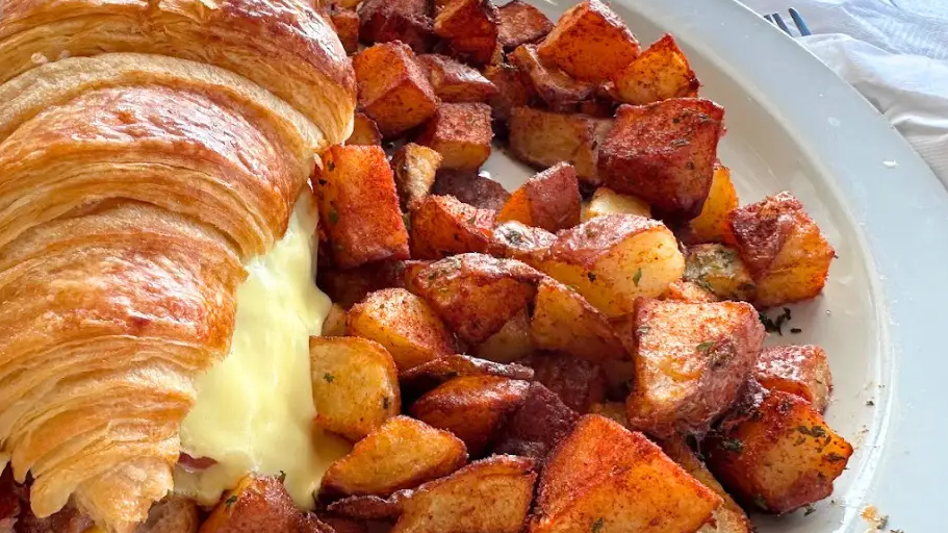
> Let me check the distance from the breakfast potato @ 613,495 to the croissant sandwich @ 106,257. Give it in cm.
Around 11.2 cm.
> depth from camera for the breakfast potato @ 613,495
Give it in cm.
Maybe 30.3 cm.
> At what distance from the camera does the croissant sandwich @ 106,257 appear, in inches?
11.8 in, roughly.
